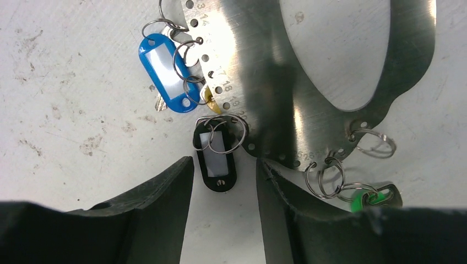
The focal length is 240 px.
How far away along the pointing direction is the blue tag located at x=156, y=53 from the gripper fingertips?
Approximately 1.7 in.
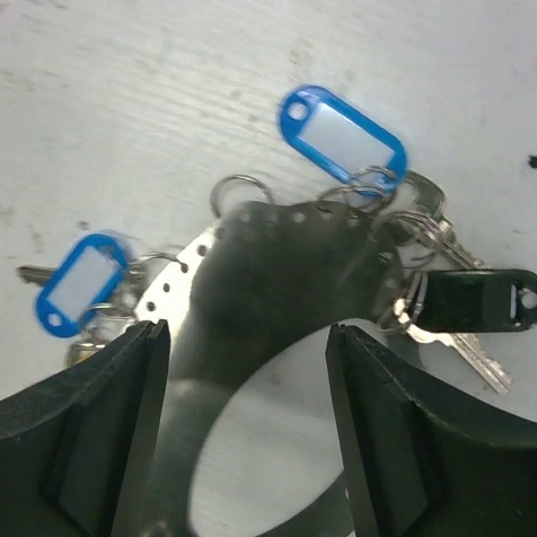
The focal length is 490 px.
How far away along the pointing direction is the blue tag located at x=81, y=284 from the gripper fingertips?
Approximately 1.4 in.
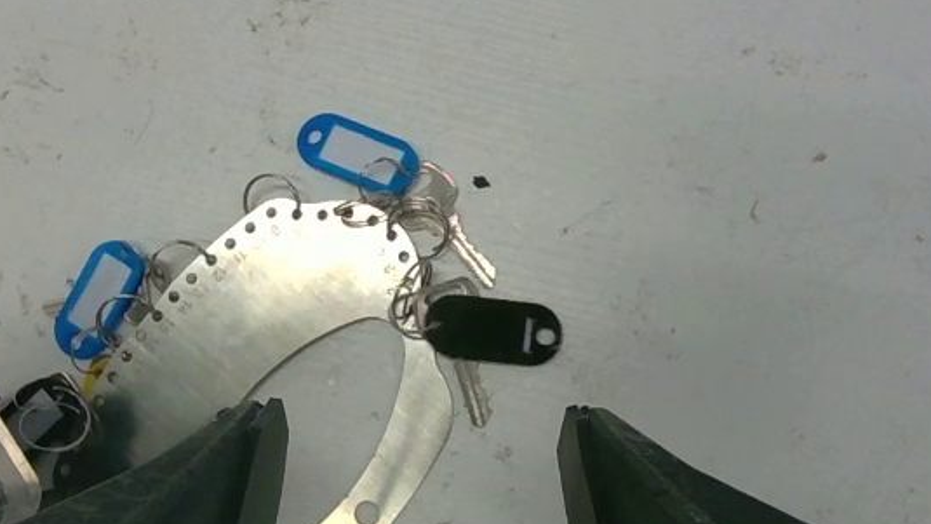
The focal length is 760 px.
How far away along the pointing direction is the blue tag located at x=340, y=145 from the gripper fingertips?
Approximately 6.0 in.
